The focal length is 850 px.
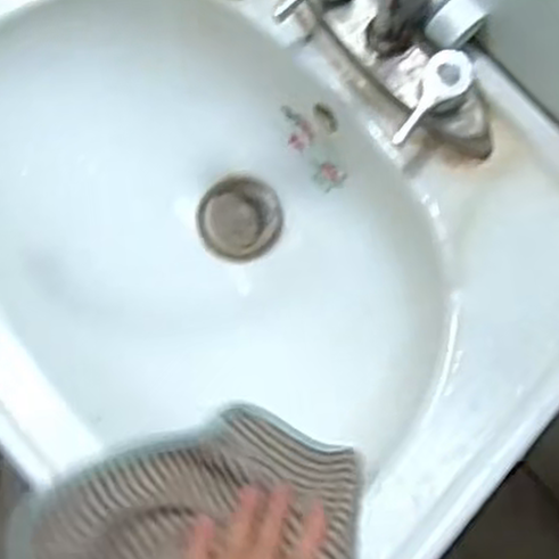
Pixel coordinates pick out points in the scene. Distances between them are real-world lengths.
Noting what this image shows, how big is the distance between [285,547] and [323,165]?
26.4 cm

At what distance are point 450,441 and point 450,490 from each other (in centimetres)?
2.7

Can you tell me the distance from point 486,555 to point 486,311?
2.404ft

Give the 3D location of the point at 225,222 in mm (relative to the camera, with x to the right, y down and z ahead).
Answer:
(-41, -44, 645)

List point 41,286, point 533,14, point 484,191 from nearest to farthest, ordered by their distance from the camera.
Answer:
point 533,14 < point 484,191 < point 41,286

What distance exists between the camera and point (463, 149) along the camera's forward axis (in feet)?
1.78

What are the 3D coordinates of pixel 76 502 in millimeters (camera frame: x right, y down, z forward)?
(-116, 123, 504)

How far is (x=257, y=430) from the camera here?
58.8 centimetres

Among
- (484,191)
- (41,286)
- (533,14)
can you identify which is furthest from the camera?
(41,286)

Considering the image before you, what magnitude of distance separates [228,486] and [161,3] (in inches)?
13.69

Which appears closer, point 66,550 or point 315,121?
point 66,550

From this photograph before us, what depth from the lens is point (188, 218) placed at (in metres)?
0.65

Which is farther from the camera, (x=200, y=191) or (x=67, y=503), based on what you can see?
(x=200, y=191)

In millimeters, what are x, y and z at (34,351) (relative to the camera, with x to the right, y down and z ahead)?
(-167, 47, 586)

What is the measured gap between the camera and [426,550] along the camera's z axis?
51.2 cm

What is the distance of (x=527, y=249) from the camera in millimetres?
544

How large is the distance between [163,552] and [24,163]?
27.9 centimetres

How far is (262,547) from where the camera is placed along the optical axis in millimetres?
507

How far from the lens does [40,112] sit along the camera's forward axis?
60.5 cm

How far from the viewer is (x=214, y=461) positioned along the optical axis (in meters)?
0.53

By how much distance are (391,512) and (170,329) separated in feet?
0.68

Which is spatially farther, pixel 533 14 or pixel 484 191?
pixel 484 191

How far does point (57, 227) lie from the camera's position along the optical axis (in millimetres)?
614
